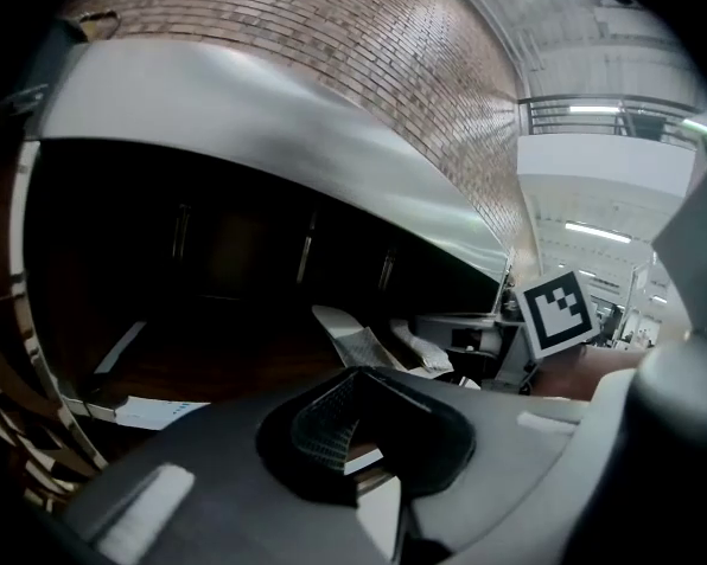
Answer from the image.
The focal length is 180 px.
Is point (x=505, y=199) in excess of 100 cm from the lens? Yes.
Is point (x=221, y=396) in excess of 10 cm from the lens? Yes.
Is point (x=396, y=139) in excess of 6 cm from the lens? Yes.
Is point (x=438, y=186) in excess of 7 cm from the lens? Yes.
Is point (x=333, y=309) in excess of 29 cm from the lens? Yes.
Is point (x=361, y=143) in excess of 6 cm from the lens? Yes.
